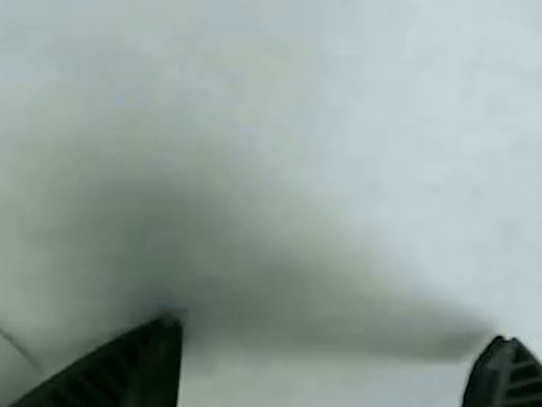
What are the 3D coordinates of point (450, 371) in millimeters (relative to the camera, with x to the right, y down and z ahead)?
(37, 35, 147)

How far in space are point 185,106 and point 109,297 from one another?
45 mm

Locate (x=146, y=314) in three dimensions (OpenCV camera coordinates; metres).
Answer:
(-0.024, 0.021, 0.129)

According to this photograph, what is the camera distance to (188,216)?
0.367ft

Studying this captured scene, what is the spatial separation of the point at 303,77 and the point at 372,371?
0.074 meters

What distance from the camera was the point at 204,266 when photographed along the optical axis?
0.120 m

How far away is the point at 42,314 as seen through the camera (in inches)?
5.01

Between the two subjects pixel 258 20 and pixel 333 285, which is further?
pixel 333 285

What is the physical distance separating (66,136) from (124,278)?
0.033 m

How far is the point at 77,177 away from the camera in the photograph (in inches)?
4.09

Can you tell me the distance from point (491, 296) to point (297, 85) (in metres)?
0.060

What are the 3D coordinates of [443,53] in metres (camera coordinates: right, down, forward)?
(0.022, -0.019, 0.094)

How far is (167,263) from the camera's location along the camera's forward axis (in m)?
0.119

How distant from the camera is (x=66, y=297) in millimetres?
124

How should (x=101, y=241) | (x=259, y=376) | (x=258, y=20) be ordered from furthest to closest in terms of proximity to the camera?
1. (x=259, y=376)
2. (x=101, y=241)
3. (x=258, y=20)

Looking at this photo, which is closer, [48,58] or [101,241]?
[48,58]

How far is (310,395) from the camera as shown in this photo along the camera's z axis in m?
0.150

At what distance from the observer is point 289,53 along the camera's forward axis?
92 millimetres

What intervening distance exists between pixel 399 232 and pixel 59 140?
0.188 feet

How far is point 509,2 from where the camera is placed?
90mm

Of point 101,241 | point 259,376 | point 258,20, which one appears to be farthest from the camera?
point 259,376

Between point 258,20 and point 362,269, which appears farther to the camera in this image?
point 362,269
